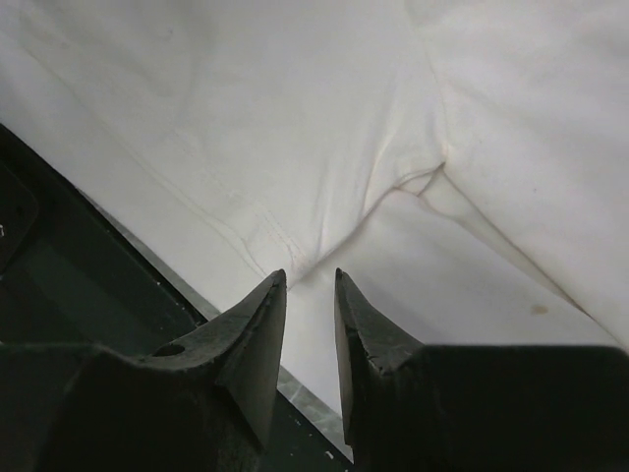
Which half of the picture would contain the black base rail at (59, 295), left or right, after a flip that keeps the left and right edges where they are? left
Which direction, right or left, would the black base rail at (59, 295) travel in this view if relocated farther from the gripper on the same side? left
